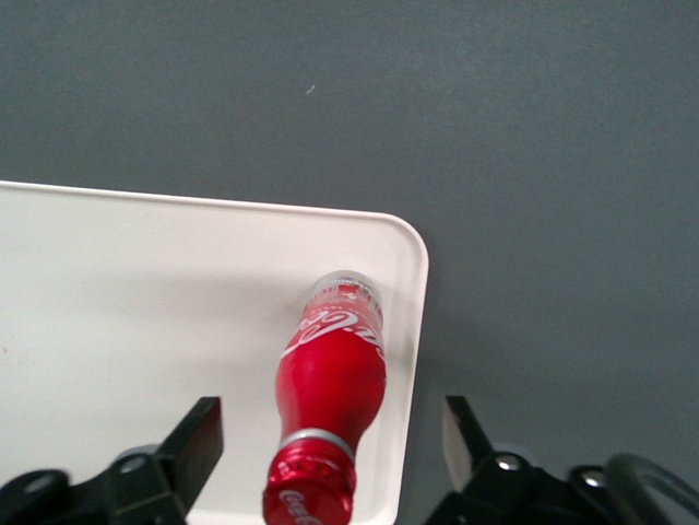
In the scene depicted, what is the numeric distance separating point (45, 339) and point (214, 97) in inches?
8.33

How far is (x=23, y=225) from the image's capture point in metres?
0.28

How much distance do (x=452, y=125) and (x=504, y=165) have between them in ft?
0.14

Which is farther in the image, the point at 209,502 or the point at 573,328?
the point at 209,502

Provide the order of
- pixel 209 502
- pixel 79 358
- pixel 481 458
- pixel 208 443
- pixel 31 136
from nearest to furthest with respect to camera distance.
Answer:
1. pixel 481 458
2. pixel 208 443
3. pixel 31 136
4. pixel 79 358
5. pixel 209 502

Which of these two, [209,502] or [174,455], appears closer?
[174,455]

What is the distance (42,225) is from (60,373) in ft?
0.36

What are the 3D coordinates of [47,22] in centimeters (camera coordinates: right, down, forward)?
(-18.9, -14.8, 25.7)

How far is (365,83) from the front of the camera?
26.3cm

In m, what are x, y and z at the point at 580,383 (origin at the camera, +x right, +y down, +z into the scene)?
(0.164, 0.087, 0.304)

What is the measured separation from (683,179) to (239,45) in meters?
0.30

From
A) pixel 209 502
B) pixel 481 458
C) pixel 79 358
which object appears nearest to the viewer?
pixel 481 458

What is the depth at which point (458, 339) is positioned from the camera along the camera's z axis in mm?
298

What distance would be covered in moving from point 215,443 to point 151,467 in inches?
1.56

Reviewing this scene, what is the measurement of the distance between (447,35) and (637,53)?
118 millimetres

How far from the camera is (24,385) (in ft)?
1.01

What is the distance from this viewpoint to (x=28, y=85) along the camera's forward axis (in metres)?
0.27

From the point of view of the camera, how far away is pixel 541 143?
269mm

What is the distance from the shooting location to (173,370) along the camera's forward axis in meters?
0.30

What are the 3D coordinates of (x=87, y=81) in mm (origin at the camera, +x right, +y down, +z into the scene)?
(-169, -115, 264)

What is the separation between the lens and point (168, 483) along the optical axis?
0.344 ft

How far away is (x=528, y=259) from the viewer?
286 mm

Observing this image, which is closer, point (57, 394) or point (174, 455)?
point (174, 455)
